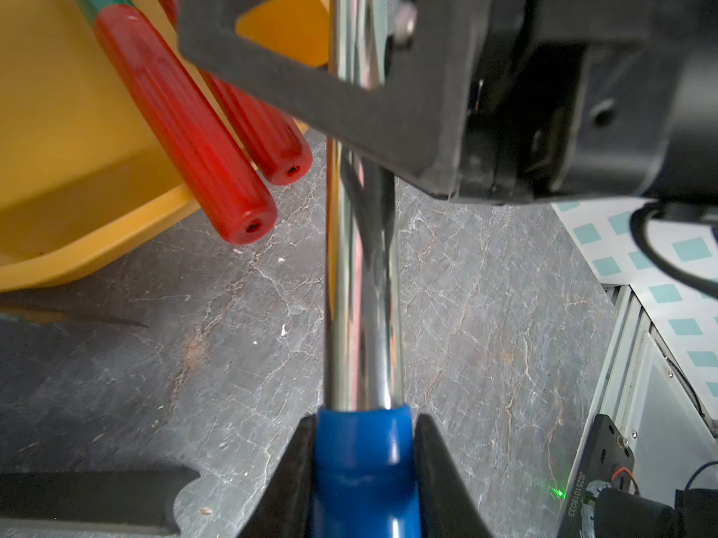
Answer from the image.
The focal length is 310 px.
| the spot at column 316, row 321 depth (from camera) | 9 in |
| the spot at column 465, row 429 depth (from camera) | 11 in |
| the spot at column 421, row 396 depth (from camera) | 10 in |
